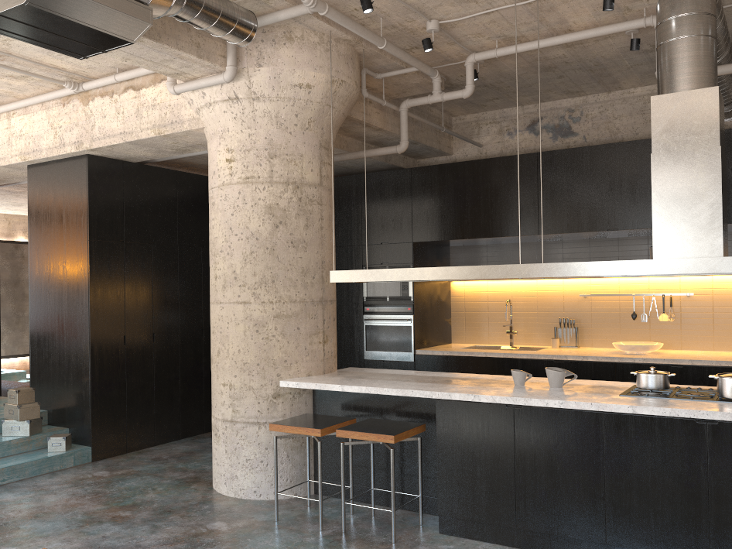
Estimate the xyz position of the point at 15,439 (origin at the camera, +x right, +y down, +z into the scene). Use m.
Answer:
(-3.27, 1.54, 6.38)

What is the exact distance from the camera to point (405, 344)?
783 cm

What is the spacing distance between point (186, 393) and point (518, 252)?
165 inches

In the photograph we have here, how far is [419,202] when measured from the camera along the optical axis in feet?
25.4

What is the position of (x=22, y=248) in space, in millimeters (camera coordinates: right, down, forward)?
(-7568, -580, 15106)

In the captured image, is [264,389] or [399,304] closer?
[264,389]

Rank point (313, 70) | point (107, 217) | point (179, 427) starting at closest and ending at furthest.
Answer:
point (313, 70) → point (107, 217) → point (179, 427)

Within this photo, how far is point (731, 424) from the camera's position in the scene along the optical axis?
3.67 meters

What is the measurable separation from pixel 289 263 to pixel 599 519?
2.88 m

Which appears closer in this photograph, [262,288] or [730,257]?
[730,257]

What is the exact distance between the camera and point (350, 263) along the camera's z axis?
822 cm

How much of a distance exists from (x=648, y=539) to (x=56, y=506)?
14.0 feet

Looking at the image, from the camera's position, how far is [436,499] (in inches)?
195

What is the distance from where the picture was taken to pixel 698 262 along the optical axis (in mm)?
3960

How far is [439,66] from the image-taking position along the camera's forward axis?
660cm

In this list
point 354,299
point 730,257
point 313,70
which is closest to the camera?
point 730,257

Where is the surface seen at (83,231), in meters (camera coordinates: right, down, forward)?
(-2.78, -0.42, 6.75)

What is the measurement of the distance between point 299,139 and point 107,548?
326cm

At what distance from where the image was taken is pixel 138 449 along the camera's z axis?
715 cm

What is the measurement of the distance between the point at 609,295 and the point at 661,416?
3925mm

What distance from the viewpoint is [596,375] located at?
264 inches

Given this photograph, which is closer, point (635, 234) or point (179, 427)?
point (635, 234)

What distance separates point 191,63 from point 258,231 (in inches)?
52.7
